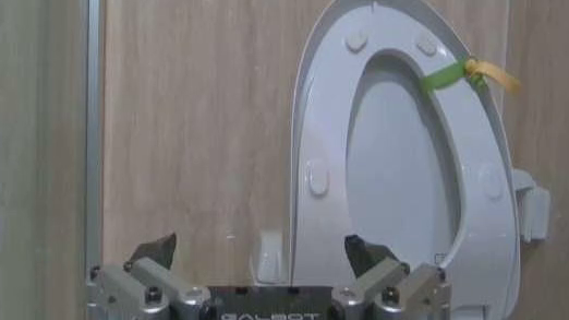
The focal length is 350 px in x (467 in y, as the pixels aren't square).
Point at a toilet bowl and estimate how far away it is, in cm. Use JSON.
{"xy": [400, 165], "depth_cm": 65.0}
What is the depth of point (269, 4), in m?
0.890
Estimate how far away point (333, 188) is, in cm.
56.0
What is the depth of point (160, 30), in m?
0.855
